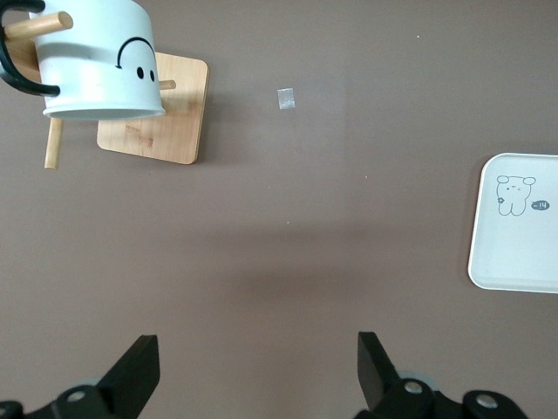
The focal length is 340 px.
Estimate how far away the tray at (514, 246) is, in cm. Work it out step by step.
True size ≈ 22.0 cm
Edges: (513, 154), (513, 290)
Size in pixels = 290 − 154 = 136 px
Depth = focal length × true size / size in pixels = 340 × 22.0 / 136 = 55.0 cm
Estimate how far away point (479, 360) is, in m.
0.57
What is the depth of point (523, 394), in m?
0.58
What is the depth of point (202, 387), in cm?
60.1
